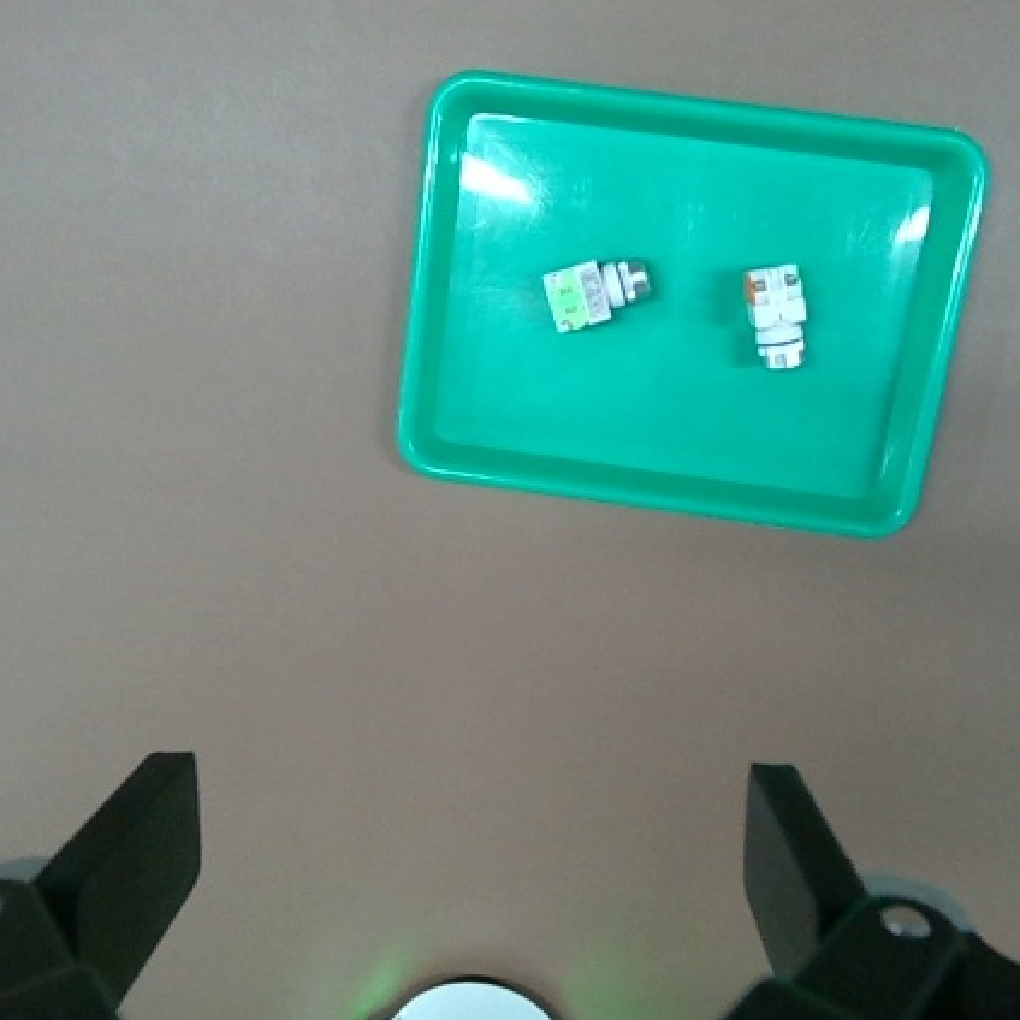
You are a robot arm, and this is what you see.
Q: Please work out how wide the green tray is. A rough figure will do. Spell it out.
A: Thirty-four centimetres.
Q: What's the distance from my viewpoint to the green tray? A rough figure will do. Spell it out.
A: Sixty-two centimetres.
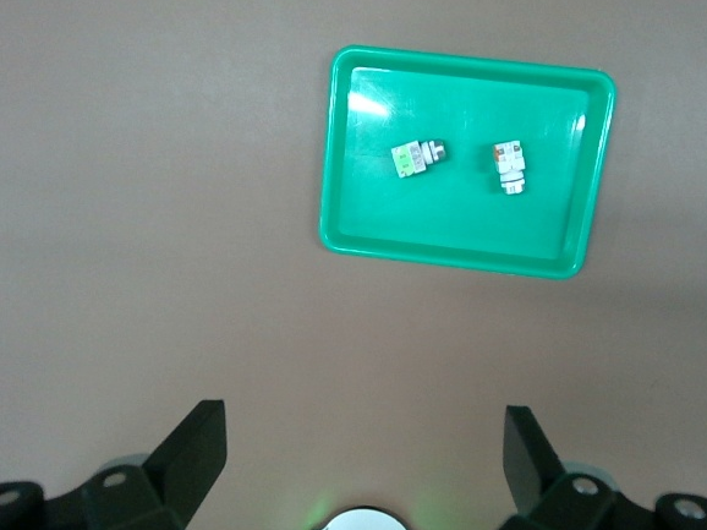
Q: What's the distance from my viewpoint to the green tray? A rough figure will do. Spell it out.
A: Sixty-two centimetres.
